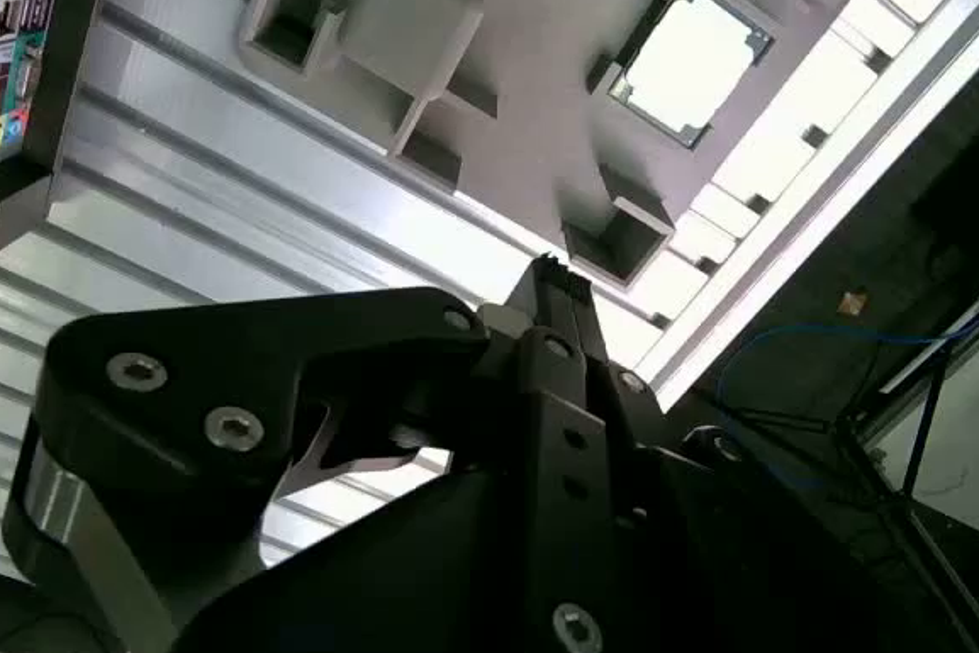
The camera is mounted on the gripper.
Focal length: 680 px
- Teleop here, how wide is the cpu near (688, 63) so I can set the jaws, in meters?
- 0.044 meters.
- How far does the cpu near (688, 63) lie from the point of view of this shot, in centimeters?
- 28.1 centimeters.
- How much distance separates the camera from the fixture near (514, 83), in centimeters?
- 29.9 centimeters.
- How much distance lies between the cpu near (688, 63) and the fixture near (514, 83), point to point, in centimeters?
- 7.4 centimeters.
